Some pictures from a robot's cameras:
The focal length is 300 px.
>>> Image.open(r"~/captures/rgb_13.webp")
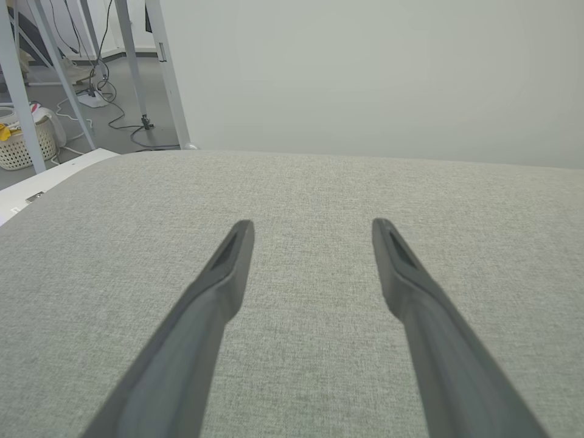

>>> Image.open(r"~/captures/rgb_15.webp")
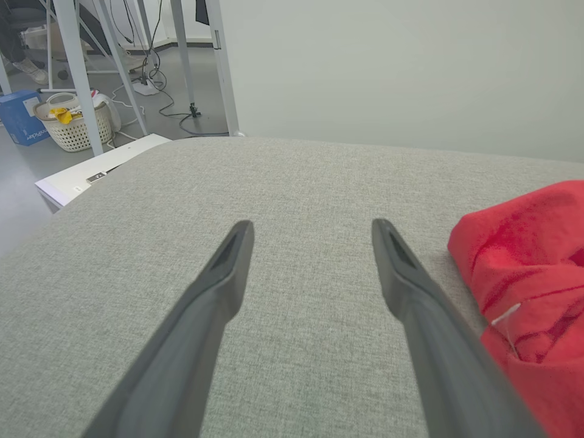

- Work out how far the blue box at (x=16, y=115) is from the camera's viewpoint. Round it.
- It's roughly 109 cm from the lens.
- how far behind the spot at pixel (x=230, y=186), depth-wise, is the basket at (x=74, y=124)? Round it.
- by 73 cm
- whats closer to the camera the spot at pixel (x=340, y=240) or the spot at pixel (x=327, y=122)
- The spot at pixel (x=340, y=240), I think.
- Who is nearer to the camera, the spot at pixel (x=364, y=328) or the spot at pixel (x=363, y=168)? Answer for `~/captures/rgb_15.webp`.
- The spot at pixel (x=364, y=328) is closer to the camera.
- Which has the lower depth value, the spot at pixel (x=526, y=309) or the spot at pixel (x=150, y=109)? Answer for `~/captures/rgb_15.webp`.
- It's the spot at pixel (x=526, y=309).
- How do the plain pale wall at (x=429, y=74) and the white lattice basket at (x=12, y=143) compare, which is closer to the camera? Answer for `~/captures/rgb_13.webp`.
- Closer: the plain pale wall
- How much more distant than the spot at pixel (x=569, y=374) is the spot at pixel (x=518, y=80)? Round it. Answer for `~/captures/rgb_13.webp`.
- I'd say 31 cm.
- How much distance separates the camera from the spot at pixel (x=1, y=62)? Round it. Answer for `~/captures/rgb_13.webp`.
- Approximately 70 cm.
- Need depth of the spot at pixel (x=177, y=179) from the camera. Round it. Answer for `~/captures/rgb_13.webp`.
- 32 cm or so.
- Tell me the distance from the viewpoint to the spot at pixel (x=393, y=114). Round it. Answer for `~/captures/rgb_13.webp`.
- Maybe 53 cm.
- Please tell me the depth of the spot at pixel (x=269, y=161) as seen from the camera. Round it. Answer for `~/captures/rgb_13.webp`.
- Roughly 35 cm from the viewpoint.
